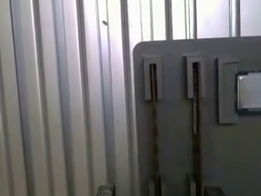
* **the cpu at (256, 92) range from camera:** 29.4 centimetres
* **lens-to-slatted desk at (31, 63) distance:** 31.8 centimetres
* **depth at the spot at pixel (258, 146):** 31.1 centimetres
